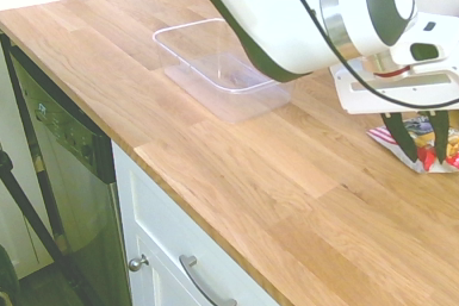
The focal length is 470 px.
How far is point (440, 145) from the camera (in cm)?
63.7
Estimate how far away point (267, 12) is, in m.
0.491
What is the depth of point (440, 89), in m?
0.572
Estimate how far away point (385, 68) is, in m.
0.568
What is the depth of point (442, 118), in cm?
60.6
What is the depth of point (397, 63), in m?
0.557
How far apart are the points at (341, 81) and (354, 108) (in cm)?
4.7
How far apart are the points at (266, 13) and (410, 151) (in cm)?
32.1
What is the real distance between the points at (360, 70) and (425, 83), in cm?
8.6
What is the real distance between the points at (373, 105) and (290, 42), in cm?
21.0
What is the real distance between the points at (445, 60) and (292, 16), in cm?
18.8
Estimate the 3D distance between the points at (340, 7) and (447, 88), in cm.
19.7
